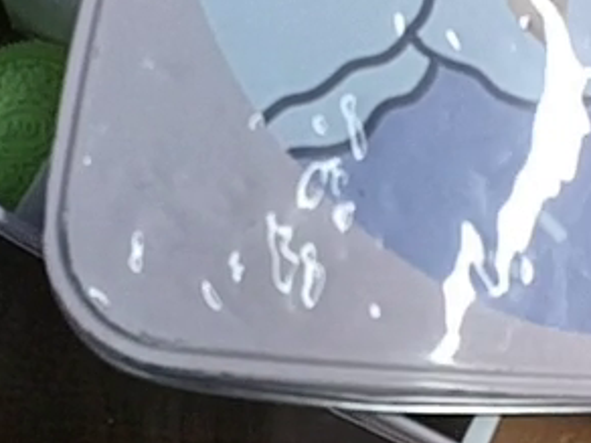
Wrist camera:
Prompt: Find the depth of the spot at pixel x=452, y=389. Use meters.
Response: Roughly 0.102 meters.

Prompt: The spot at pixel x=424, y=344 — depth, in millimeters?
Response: Roughly 101 millimeters.

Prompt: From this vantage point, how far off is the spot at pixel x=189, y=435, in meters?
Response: Roughly 0.159 meters.

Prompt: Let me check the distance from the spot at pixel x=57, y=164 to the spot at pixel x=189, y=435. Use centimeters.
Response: Roughly 8.7 centimeters.

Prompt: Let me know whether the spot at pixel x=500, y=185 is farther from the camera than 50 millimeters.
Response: Yes.

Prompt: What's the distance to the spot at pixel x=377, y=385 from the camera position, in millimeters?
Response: Roughly 100 millimeters.

